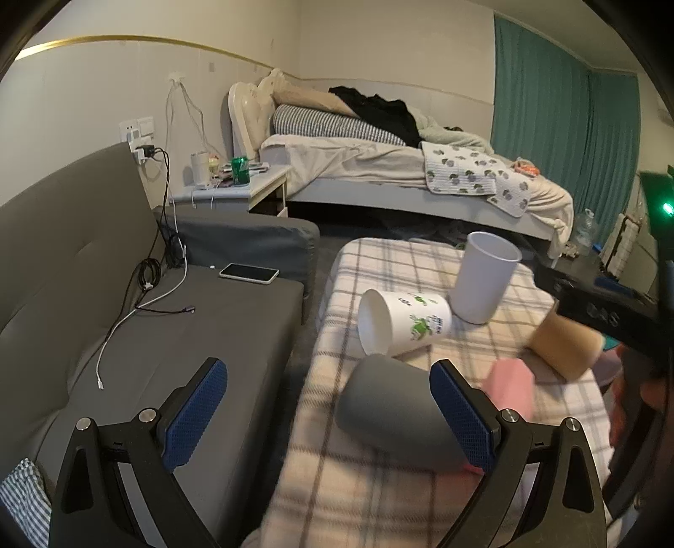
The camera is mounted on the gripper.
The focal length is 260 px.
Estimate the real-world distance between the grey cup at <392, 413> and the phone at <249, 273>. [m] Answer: 0.6
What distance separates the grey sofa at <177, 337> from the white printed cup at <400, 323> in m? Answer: 0.5
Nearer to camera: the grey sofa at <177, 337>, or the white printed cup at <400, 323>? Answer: white printed cup
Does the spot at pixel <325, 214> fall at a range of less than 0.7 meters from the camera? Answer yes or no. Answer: No.
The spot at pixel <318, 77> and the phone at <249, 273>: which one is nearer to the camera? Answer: phone at <249, 273>
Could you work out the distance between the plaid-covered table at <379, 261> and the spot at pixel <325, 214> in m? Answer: 1.4
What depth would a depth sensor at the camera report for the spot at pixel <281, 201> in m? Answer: 1.3
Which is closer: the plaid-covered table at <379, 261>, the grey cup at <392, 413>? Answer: grey cup
